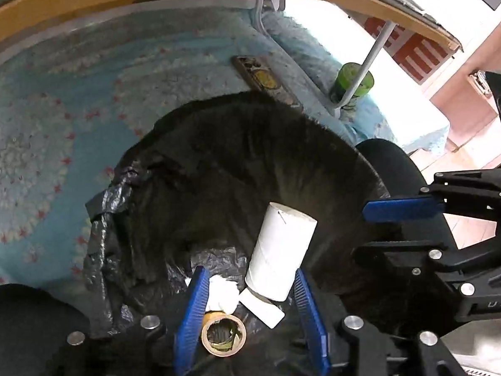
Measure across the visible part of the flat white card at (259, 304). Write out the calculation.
Real span ≈ 5.6 cm
Edge pixels: (242, 290), (279, 321)
Apparent span = √((279 − 242)² + (321 − 290)²) = 48 px
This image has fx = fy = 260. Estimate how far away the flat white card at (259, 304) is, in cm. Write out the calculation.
Depth = focal length × real span ÷ apparent span = 260 × 5.6 ÷ 48 = 30.3 cm
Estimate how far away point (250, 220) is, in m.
0.289
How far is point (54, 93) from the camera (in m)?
0.289
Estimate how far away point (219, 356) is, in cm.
22.0
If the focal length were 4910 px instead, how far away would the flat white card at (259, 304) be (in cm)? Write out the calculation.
Depth = focal length × real span ÷ apparent span = 4910 × 5.6 ÷ 48 = 572.8 cm
